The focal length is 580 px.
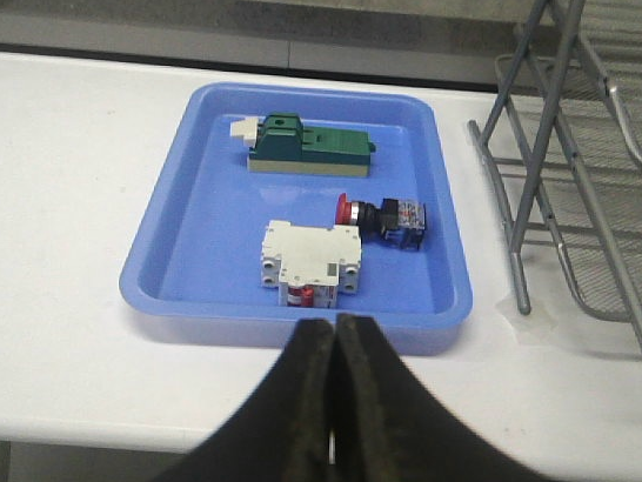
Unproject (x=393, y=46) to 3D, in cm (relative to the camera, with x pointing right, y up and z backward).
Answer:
(8.3, 22.4, -66.3)

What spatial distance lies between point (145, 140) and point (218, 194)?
11.5 cm

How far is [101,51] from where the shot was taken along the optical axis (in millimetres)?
692

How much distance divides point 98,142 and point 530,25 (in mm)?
415

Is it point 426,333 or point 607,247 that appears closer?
point 607,247

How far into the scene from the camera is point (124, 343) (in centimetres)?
41.4

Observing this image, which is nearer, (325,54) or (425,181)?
(425,181)

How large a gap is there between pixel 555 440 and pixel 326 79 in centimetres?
47.9

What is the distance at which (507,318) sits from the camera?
0.45m

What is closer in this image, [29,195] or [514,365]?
[514,365]

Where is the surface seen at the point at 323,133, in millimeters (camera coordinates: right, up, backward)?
(3, 104, -558)

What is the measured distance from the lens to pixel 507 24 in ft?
2.09

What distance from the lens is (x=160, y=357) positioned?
407mm

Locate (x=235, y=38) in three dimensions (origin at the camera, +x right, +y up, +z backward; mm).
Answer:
(-98, 234, -668)

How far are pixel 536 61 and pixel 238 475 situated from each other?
489mm

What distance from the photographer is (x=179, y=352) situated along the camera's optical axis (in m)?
0.41

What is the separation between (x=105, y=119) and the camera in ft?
1.99

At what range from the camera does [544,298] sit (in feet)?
1.54

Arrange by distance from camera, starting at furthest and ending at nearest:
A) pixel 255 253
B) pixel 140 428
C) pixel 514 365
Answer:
1. pixel 255 253
2. pixel 514 365
3. pixel 140 428

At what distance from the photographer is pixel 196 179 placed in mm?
542

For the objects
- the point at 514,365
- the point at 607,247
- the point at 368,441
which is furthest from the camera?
the point at 514,365

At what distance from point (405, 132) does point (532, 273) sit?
0.21m

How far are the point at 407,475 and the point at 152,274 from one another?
0.40 m
